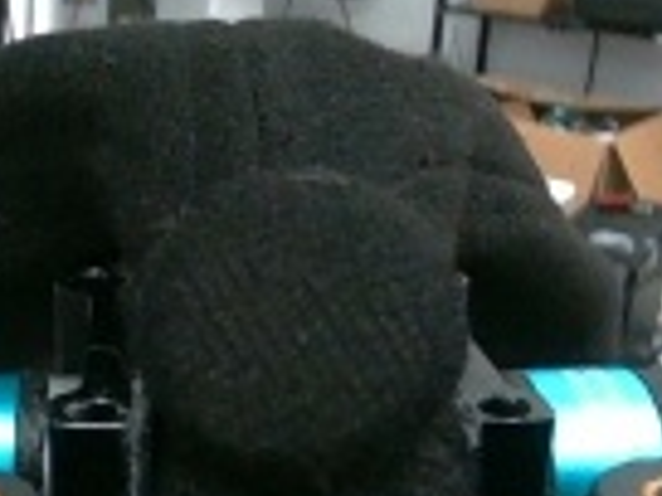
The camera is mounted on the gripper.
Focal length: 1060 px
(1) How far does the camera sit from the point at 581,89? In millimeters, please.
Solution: It's roughly 3385 millimeters from the lens.
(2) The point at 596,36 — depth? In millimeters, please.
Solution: Around 3320 millimeters.
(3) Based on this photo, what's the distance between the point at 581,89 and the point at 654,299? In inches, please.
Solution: I get 62.9 inches.
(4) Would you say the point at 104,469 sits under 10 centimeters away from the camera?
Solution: Yes.
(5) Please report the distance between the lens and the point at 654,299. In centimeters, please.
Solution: Somewhere near 190.4 centimeters.
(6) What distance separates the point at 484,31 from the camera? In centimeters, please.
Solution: Estimated at 347.3 centimeters.
